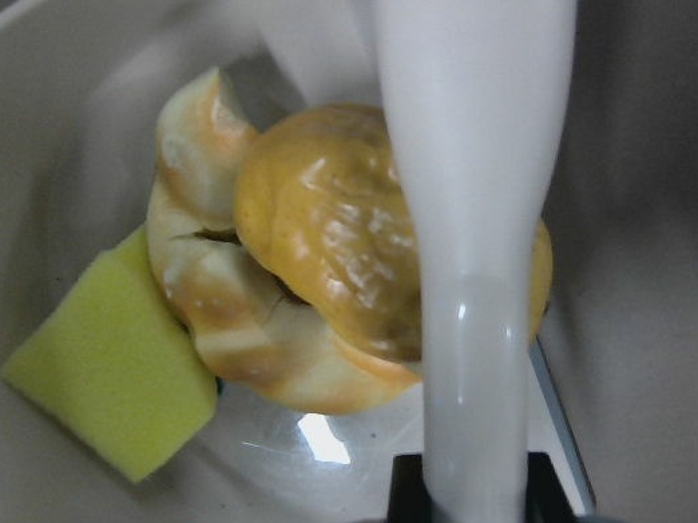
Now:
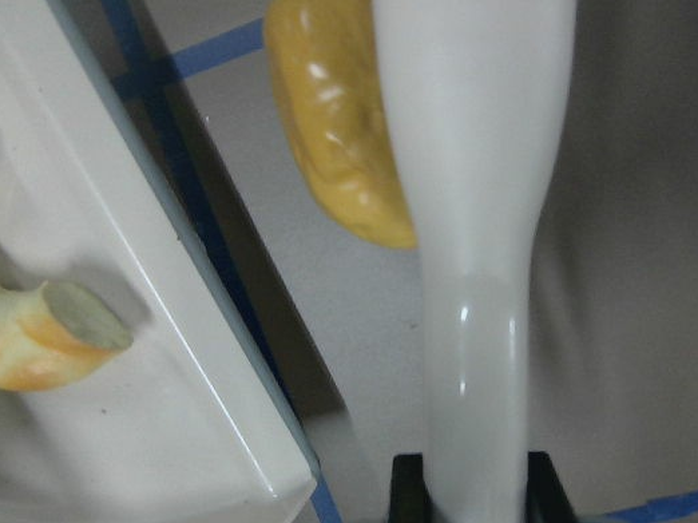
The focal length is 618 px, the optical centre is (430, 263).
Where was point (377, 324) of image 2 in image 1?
hidden
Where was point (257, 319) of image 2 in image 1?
hidden
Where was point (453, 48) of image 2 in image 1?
moved
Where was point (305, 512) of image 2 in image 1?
hidden
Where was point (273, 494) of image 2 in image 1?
hidden
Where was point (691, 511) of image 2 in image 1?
out of view
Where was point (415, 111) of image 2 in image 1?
moved
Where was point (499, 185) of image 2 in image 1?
moved
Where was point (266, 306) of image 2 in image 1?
hidden
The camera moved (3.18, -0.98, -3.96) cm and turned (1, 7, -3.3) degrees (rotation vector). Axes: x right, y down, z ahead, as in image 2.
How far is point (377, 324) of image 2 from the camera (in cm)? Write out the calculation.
Match in image 1: hidden, so can't triangulate
Depth by eye ≈ 25.4 cm
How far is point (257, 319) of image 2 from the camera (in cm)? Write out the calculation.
Match in image 1: hidden, so can't triangulate
Depth by eye ≈ 25.7 cm
